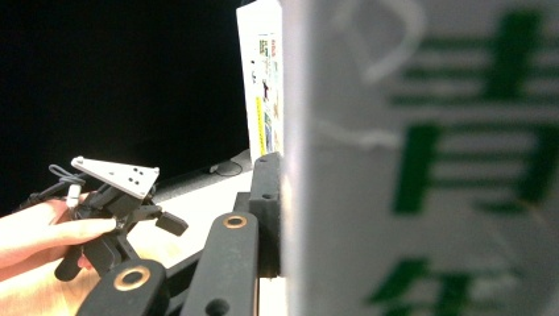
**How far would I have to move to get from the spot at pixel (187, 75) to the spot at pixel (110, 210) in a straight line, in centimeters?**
about 117.2 centimeters

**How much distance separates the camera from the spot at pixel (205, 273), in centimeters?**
about 6.1 centimeters

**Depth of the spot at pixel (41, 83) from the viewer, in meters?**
about 1.024 meters

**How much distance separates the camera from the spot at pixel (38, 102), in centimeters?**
about 104.1 centimeters

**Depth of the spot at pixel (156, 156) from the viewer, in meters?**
about 1.433 meters

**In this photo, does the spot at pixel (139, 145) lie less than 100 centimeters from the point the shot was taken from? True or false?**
false

